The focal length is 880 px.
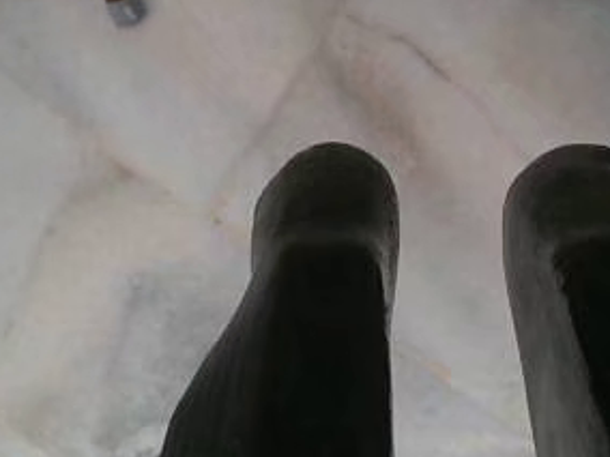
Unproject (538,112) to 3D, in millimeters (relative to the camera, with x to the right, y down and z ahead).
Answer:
(162, -81, 596)

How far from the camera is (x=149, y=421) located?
2.278 feet

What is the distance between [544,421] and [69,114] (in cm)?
65.6

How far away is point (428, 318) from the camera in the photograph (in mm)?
629

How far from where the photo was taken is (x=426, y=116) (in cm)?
61.8

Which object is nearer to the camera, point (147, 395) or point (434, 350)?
point (434, 350)

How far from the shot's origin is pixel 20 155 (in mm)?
710

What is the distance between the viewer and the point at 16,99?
27.83 inches

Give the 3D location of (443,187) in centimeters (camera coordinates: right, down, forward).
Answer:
(9.8, -2.9, 61.9)

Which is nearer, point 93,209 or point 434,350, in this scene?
point 434,350

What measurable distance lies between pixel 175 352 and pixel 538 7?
36.9 centimetres

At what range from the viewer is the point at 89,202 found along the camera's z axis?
2.281 ft

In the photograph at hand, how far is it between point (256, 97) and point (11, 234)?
22.8 centimetres

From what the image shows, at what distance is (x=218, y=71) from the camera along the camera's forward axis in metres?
0.657

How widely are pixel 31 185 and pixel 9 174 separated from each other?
0.021 meters

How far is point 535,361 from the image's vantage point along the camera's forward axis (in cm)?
8.3

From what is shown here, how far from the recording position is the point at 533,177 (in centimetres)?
10.4

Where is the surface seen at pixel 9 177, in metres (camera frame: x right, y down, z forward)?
(-0.231, -0.042, 0.714)

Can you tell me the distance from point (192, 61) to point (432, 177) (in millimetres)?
201

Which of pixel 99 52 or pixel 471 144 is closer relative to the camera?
pixel 471 144

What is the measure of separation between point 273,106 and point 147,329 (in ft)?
0.642
